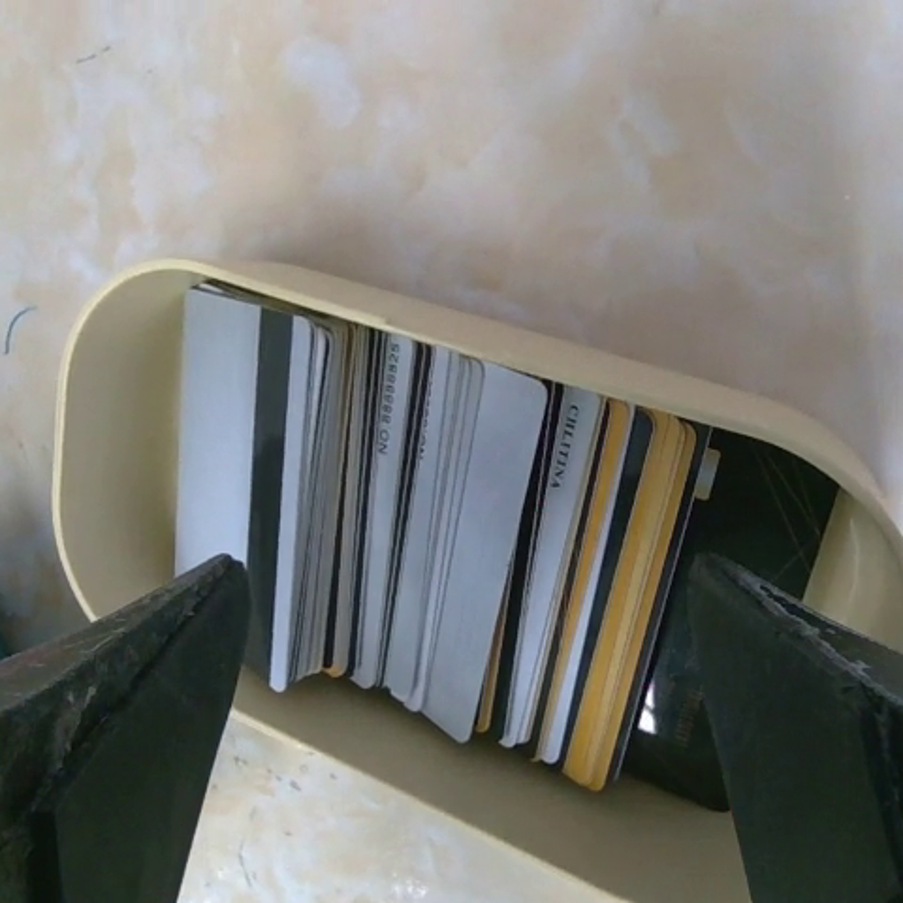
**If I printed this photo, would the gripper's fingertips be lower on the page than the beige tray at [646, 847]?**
no

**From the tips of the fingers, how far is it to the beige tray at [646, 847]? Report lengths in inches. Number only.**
3.0

